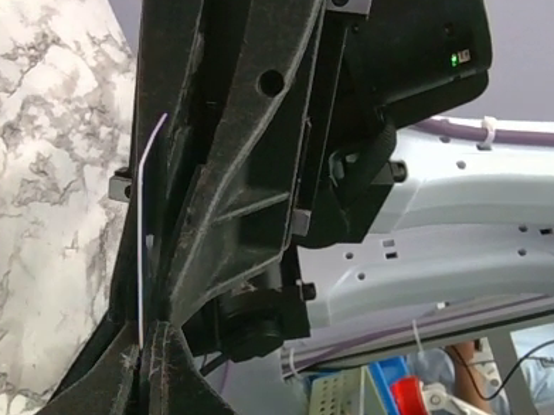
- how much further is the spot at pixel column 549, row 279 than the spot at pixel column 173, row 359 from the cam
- approx. 34.1 cm
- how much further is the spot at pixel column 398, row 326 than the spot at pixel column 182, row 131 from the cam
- approx. 65.6 cm
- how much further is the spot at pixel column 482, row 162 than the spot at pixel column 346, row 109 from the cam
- approx. 5.5 cm
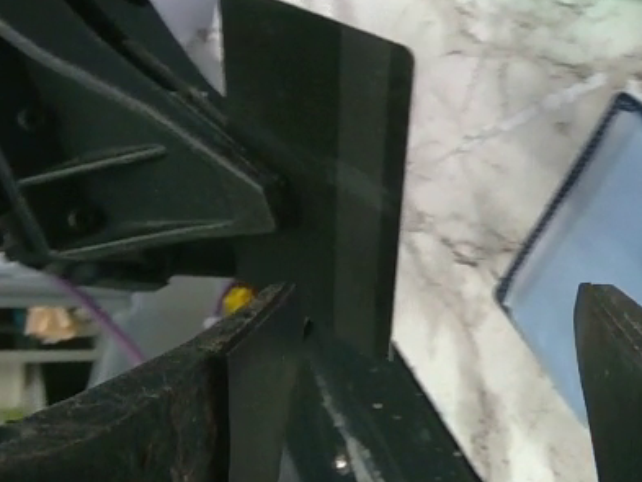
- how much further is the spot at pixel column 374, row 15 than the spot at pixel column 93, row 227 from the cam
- approx. 19.6 cm
